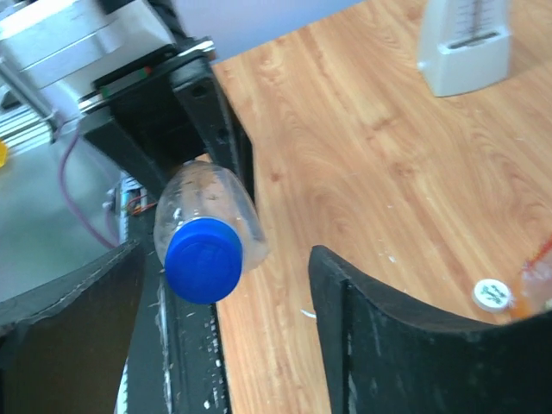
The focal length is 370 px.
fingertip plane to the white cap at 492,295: 7.6 centimetres
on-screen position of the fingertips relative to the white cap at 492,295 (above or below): Above
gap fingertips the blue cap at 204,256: 1.6 centimetres
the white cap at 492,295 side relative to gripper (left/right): Right
